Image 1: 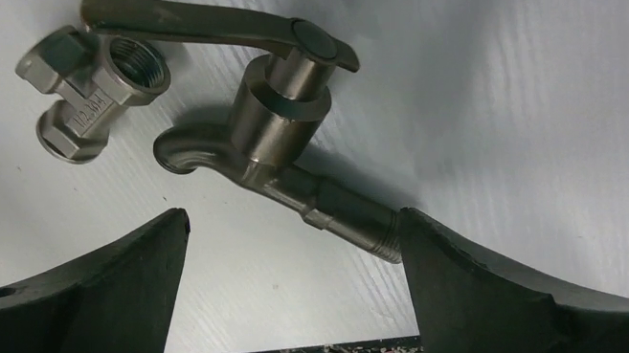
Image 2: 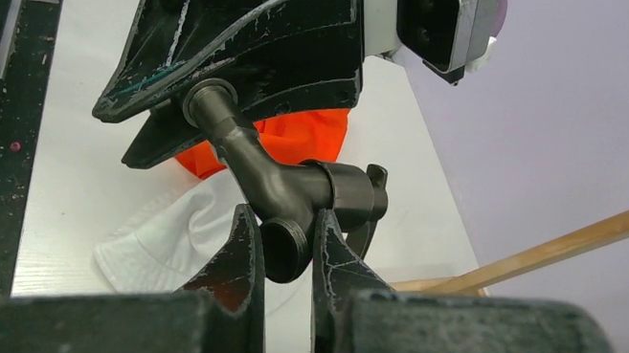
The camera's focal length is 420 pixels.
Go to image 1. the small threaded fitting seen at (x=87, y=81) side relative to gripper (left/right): Left
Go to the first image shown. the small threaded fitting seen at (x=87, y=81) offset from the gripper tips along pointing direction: 1.3 inches
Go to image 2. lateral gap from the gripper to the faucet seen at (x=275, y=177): Left 0.2 inches
